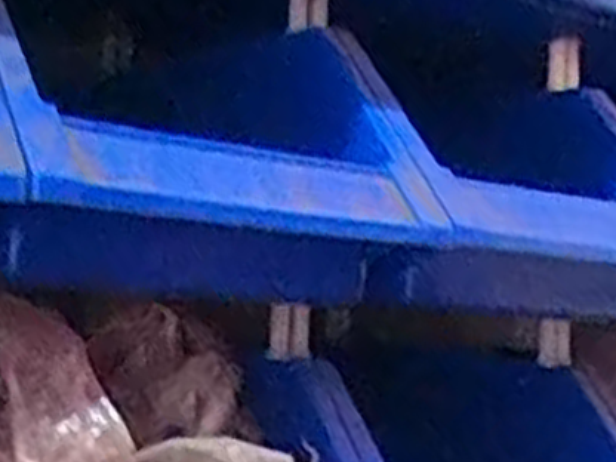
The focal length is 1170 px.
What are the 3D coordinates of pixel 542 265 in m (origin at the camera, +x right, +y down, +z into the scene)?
(0.122, 0.018, 0.627)

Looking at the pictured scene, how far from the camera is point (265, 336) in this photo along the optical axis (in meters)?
0.600

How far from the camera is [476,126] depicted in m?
0.741

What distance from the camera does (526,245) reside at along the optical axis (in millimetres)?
613

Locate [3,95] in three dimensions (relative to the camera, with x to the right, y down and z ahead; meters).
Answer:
(-0.110, -0.049, 0.411)

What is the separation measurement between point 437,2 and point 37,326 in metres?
0.355

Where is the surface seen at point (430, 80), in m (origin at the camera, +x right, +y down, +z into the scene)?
(0.075, -0.093, 0.723)

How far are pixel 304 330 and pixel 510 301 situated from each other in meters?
0.110

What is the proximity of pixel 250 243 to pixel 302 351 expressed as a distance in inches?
4.49

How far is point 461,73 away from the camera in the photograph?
2.391 ft

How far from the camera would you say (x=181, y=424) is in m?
0.541

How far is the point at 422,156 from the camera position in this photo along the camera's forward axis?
562 millimetres

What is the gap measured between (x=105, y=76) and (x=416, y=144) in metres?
0.224

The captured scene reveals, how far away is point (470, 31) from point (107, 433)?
1.276 feet

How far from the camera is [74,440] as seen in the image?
1.435 feet

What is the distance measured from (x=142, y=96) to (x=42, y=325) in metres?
0.303

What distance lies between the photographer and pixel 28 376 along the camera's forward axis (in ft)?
1.455

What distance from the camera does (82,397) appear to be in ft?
1.462
